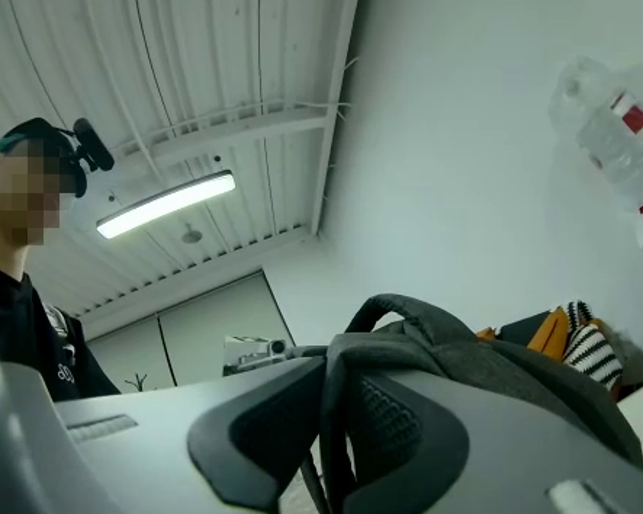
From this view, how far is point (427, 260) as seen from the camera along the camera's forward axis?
4.935 ft

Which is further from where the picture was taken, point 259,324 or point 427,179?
point 259,324

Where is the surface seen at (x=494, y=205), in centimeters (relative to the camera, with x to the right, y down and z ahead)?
(87.1, -26.0, 89.6)

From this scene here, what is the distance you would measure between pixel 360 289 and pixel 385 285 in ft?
2.049

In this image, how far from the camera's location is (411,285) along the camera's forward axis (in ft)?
5.863

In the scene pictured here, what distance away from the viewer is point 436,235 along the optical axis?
1349mm

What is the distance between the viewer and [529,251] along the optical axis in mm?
792

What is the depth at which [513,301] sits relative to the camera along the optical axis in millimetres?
947

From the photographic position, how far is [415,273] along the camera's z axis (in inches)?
66.13

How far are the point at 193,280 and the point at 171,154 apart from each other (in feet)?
6.356

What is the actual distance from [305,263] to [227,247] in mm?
1126

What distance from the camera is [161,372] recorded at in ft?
8.085

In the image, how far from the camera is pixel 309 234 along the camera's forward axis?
334.7 centimetres

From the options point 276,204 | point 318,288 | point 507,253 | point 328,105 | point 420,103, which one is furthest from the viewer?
point 318,288

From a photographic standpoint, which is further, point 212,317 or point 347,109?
point 212,317

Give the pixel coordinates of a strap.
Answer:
(337,426)

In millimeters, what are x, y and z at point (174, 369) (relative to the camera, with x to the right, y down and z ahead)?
(-1995, 1512, 2508)

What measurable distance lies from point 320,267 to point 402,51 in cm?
264.2
